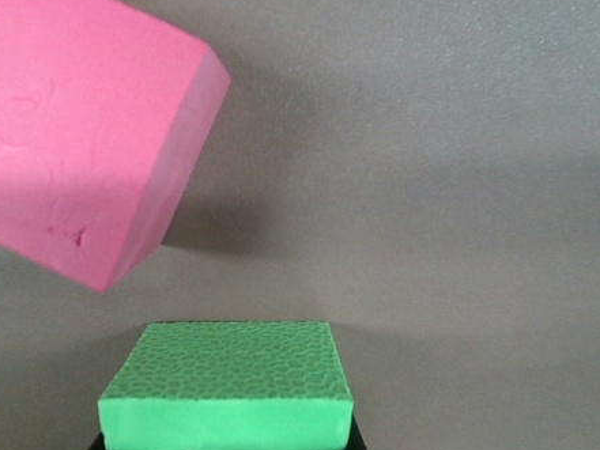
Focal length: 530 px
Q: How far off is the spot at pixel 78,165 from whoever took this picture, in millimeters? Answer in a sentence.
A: The spot at pixel 78,165 appears at a camera distance of 108mm.
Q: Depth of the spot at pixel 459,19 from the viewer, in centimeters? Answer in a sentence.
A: Relative to the camera, the spot at pixel 459,19 sits at a depth of 16.5cm.
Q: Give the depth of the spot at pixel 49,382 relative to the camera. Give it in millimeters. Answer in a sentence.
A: The spot at pixel 49,382 has a depth from the camera of 179mm.
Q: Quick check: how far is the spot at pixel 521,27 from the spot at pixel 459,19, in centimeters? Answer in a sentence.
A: The real-world distance between the spot at pixel 521,27 and the spot at pixel 459,19 is approximately 1.9cm.
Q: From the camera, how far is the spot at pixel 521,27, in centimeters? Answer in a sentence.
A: Along the camera's viewing axis, the spot at pixel 521,27 is 16.6cm out.
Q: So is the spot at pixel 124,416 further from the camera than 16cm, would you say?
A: no
